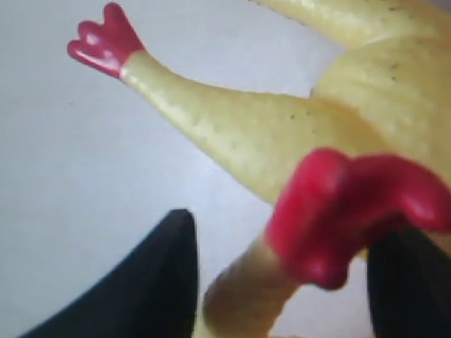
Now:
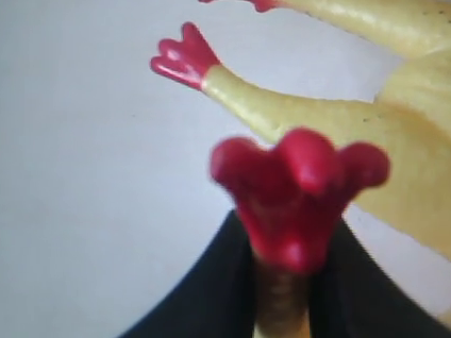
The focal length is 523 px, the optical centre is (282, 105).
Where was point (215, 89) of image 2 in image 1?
[134, 78]
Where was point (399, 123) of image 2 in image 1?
[329, 121]
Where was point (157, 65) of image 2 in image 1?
[75, 50]
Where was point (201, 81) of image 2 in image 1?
[120, 69]
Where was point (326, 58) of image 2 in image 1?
[272, 47]
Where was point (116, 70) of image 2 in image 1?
[57, 54]
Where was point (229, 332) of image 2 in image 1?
on the gripper
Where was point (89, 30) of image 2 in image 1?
[30, 10]
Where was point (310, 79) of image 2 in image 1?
[256, 68]
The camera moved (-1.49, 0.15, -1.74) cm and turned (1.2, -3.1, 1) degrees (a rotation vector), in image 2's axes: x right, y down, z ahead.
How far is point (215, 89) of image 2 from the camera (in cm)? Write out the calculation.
Same point in image 1: (134, 78)
Lens distortion: small
With the camera's turn undone = (134, 78) rotated by (-1.2, 3.1, -1) degrees = (164, 92)
Disparity in x = 164 - 215 = -51 px
Pixels from centre = 164 - 282 = -118 px
Depth = (focal length * move right - pixels from centre * move ahead) / disparity = (523 * (-1.49) - (-118) * (-1.74)) / (-51) = (-779.27 - 205.32) / (-51) = -984.59 / (-51) = 19.3 cm
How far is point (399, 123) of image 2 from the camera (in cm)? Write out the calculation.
Same point in image 1: (329, 121)
Lens distortion: small
With the camera's turn undone = (329, 121) rotated by (-1.2, 3.1, -1) degrees = (358, 131)
Disparity in x = 358 - 399 = -41 px
Pixels from centre = 358 - 282 = 76 px
Depth = (focal length * move right - pixels from centre * move ahead) / disparity = (523 * (-1.49) - 76 * (-1.74)) / (-41) = (-779.27 - (-132.24)) / (-41) = -647.03 / (-41) = 15.8 cm
